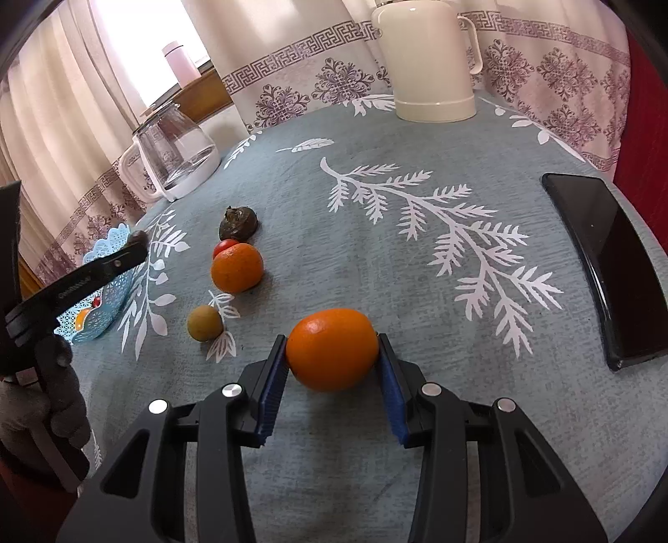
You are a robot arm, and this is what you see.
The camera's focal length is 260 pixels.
**How do the orange at (331, 349) and the small tan fruit at (205, 322) compare, which is closer to the camera?**
orange

**Looking at this photo, what's the depth of the spot at pixel (339, 276), in meters? Just the number.**
0.167

**If I'm looking through this camera, how far away is the spot at pixel (474, 410), in meters? Just the number.**
0.067

**Please compute the straight-line distance between the spot at pixel (347, 494) and the small tan fruit at (205, 322). Answer in meters. Just the number.**
0.138

**The spot at pixel (416, 228) is less than 0.3 metres from camera, true?**
Yes

**Tell me if the spot at pixel (252, 163) is beyond 0.7 metres from the camera.**
No

**How far into the scene is the spot at pixel (321, 116), counting from the camera, in meters? Just the number.**
0.424

**Please report the distance between the lens and the spot at pixel (449, 82). Answer in meters. Just the number.**
0.237

